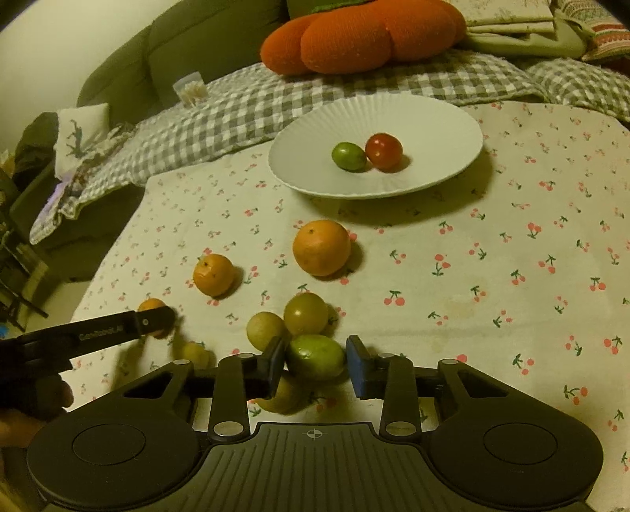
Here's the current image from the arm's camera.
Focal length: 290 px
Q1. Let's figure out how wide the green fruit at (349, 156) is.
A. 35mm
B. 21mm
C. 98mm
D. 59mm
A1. A

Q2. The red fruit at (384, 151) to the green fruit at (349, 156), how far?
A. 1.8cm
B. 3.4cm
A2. B

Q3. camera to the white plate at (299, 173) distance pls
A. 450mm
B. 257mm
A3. B

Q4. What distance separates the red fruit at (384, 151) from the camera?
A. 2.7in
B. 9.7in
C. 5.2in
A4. B

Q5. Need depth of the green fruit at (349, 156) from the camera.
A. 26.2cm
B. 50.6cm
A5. A

